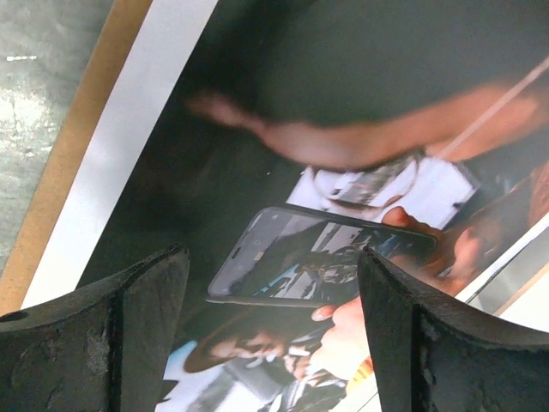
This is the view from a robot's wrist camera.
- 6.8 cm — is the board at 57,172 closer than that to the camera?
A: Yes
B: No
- B
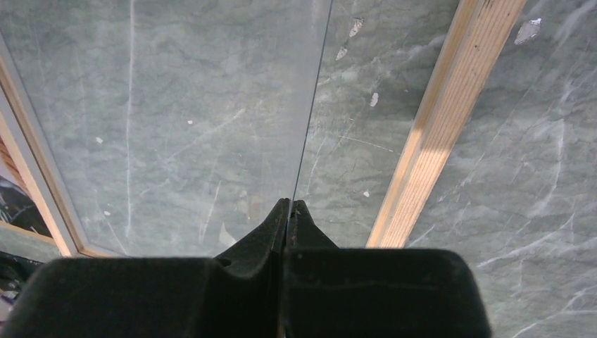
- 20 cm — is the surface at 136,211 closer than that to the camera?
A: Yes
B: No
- B
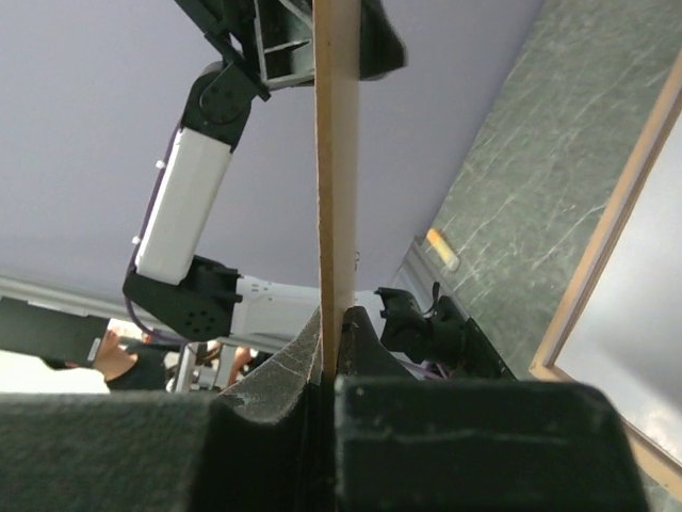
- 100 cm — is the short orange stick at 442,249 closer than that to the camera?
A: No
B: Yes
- B
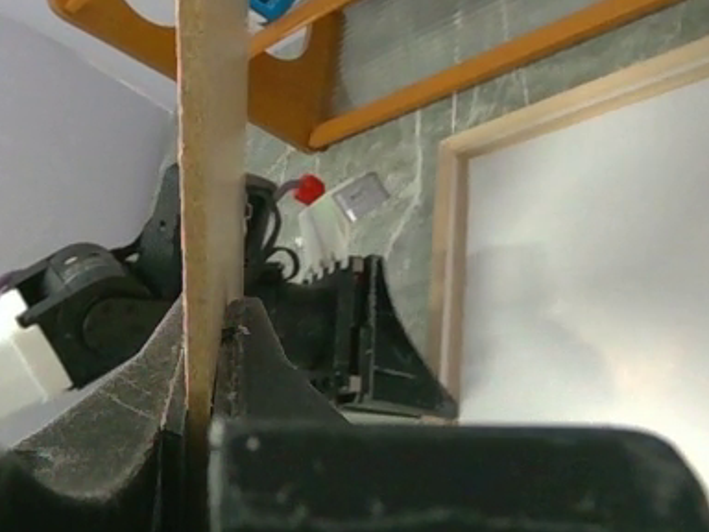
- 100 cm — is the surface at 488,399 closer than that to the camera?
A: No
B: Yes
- B
